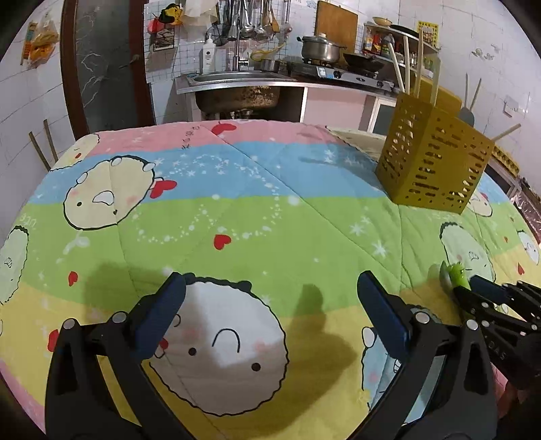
The pot at (x=320, y=47) sits 91.5 centimetres from the camera.
The distance between the lens and the surface at (x=249, y=166) is 24.0 centimetres.
The estimated depth of the surface at (x=182, y=234) from the camera is 16.4 centimetres.
